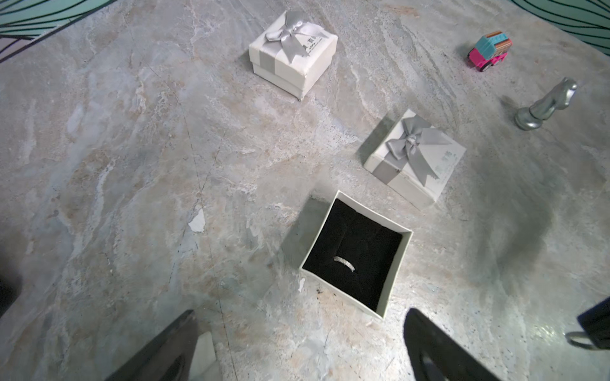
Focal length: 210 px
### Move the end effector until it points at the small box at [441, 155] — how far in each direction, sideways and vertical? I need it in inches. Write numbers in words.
six inches to the right / one inch up

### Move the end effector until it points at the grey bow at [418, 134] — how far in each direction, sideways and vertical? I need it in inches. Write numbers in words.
five inches to the right / two inches up

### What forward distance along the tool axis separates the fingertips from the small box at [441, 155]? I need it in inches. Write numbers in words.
six inches

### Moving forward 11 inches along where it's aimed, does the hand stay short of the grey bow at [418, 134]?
no

